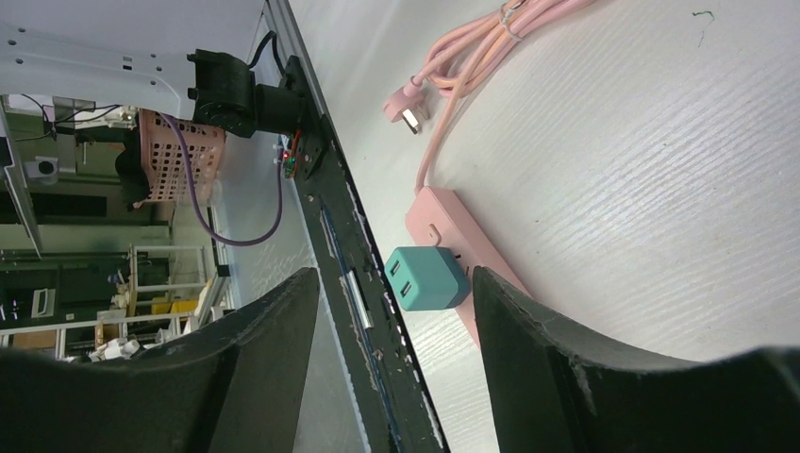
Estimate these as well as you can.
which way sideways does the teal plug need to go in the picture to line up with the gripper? Left
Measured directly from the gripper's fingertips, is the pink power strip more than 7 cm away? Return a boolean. True
